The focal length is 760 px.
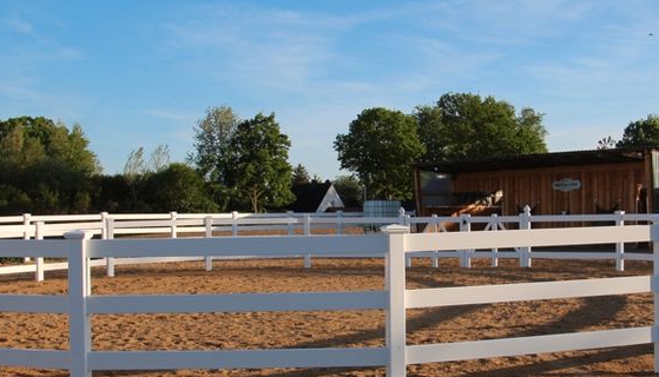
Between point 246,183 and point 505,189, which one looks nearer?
point 505,189

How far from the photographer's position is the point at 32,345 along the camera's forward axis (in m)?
7.47

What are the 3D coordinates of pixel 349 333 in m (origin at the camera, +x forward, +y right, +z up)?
(7.46, 0.20, -1.41)

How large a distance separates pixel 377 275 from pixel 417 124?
2300 inches

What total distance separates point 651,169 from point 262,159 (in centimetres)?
3184

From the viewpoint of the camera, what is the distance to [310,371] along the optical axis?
595cm

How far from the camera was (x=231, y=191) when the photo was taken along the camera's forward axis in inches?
1936

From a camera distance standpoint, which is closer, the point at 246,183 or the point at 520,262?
the point at 520,262

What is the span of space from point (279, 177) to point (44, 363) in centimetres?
4537

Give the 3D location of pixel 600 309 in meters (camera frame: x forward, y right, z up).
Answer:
(8.64, 3.14, -1.40)

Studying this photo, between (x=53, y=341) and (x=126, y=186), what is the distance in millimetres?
39316

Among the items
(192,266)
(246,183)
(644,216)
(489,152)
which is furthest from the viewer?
(489,152)

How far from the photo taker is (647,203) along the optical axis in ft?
67.6

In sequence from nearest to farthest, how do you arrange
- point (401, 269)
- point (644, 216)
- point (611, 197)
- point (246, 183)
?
point (401, 269) < point (644, 216) < point (611, 197) < point (246, 183)

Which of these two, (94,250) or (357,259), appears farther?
(357,259)

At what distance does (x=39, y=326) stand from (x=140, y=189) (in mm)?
37406

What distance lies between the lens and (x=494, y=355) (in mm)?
5078

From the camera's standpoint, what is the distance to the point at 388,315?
491 centimetres

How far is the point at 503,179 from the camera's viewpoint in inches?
987

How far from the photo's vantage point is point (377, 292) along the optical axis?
16.3ft

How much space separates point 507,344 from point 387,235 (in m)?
1.15

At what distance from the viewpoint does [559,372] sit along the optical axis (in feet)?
18.4

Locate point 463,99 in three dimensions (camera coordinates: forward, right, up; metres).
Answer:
(69.29, 12.41, 8.21)
